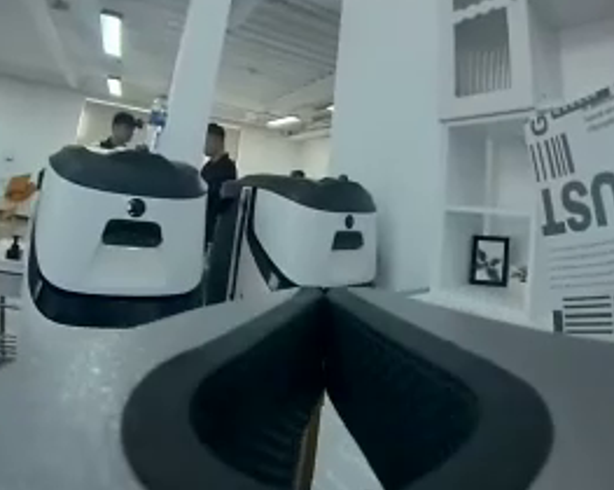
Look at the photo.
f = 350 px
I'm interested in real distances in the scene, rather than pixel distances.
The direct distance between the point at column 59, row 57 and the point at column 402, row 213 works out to 503 cm.
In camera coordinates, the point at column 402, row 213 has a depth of 153 cm.
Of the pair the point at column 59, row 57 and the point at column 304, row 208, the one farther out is the point at column 59, row 57.
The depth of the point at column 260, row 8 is 240 cm.
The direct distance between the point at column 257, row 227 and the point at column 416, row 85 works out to 93 cm.
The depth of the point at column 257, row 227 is 139 cm.
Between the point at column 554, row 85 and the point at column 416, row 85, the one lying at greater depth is the point at column 416, row 85.
